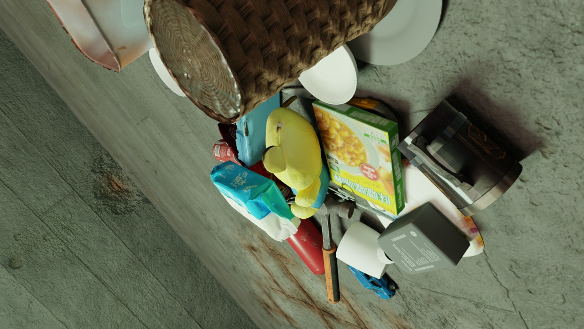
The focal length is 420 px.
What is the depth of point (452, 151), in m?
0.409
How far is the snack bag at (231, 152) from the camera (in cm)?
87.1
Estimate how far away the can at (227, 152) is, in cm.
96.9
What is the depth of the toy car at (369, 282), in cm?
89.7
